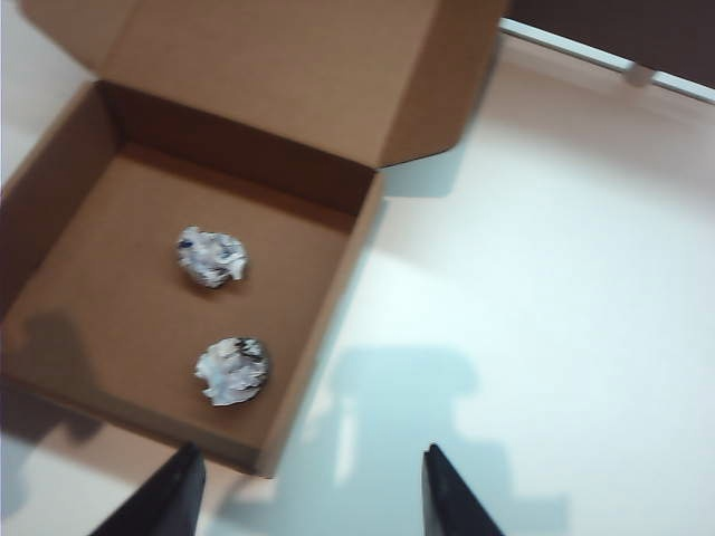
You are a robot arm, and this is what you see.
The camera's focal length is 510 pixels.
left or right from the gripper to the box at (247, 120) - Left.
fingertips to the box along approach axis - 26 cm.
